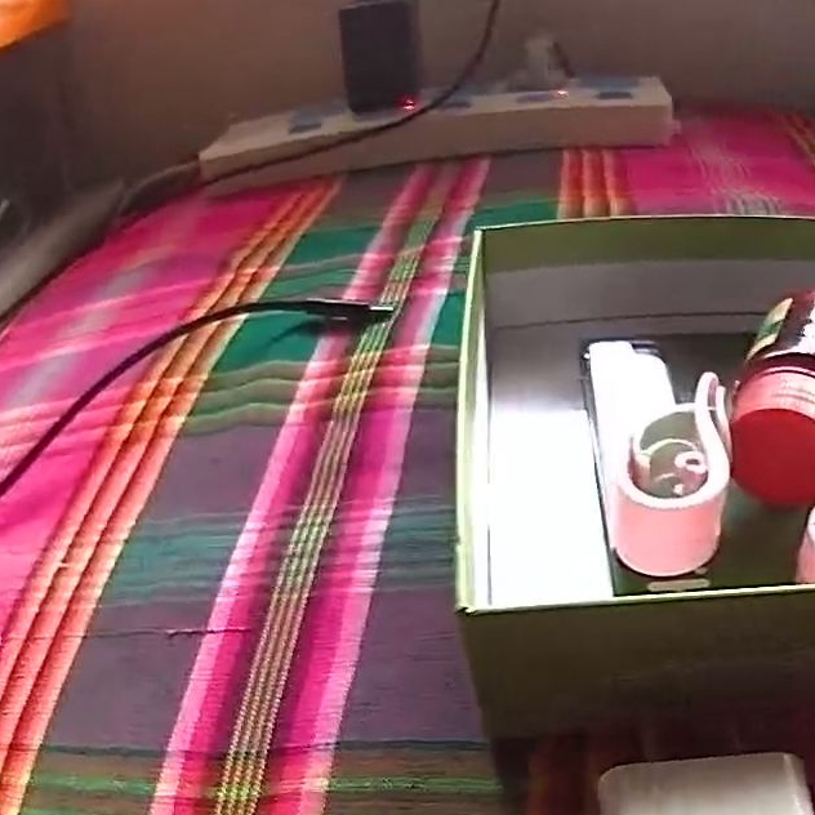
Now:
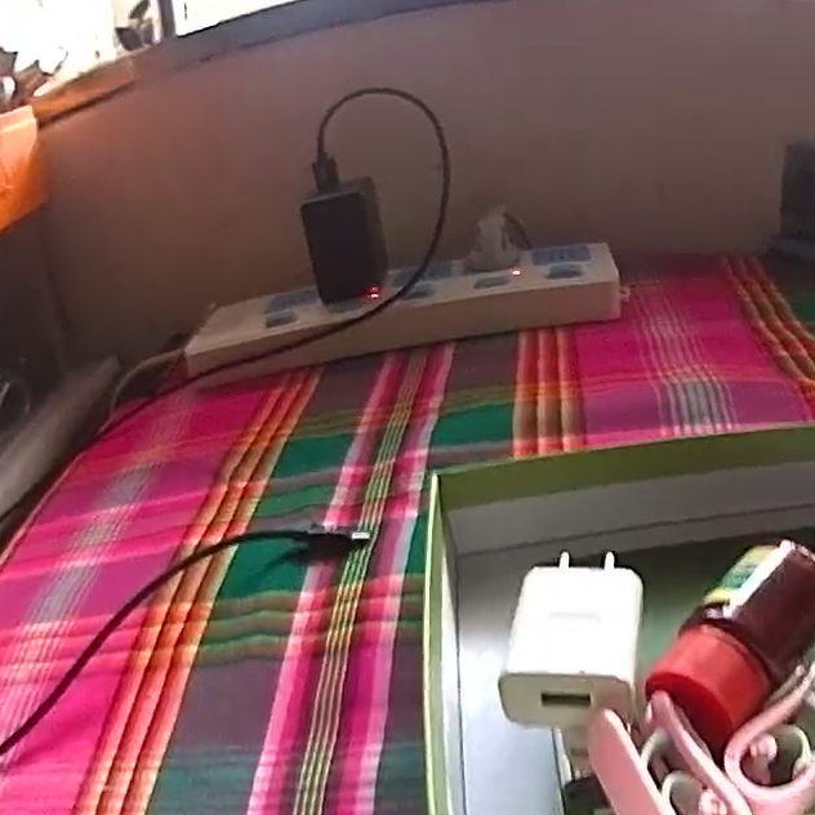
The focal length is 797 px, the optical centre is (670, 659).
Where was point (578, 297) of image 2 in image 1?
[628, 118]
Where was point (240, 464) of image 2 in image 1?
[250, 255]
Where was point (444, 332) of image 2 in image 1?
[480, 145]
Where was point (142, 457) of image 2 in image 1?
[143, 255]
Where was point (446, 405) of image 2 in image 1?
[482, 204]
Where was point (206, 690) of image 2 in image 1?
[190, 459]
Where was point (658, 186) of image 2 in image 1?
[715, 30]
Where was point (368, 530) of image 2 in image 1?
[390, 304]
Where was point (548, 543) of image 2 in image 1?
[595, 321]
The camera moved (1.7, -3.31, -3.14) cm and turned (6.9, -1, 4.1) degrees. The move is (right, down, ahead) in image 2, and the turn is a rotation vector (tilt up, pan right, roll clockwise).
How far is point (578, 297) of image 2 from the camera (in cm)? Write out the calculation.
Match in image 1: (628, 118)
Lens distortion: too large to triangulate
Estimated depth ~ 39.9 cm
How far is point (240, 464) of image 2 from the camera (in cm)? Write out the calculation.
Match in image 1: (250, 255)
Lens distortion: too large to triangulate
Estimated depth ~ 31.9 cm
